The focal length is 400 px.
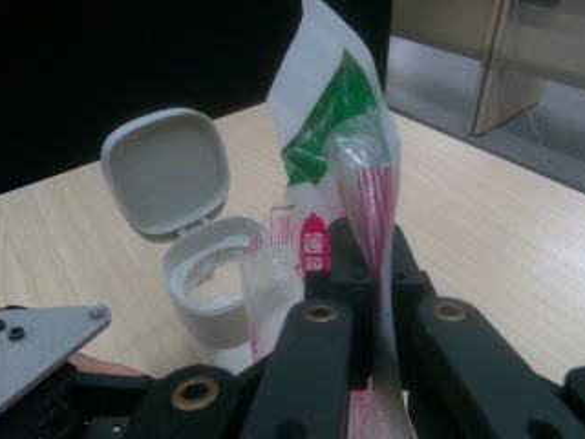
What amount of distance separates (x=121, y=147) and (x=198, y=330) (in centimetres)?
11.4

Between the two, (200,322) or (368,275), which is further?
(200,322)

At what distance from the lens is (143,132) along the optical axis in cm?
23.5

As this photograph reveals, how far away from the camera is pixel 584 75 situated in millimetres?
1289

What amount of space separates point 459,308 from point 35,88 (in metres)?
0.69

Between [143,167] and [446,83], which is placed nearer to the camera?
[143,167]

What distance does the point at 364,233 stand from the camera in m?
0.09

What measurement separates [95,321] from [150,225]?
0.400 feet

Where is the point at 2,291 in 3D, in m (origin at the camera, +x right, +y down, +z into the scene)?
(-0.271, 0.068, 0.393)

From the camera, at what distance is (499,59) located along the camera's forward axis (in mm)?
1454

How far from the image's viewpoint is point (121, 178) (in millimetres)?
239

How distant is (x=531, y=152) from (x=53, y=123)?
1567 millimetres

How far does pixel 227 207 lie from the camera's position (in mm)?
463

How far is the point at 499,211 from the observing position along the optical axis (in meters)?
0.42

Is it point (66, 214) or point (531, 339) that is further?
point (66, 214)

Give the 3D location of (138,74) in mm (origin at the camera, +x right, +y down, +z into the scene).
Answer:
(-244, -231, 649)

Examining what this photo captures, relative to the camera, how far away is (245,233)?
0.922 feet
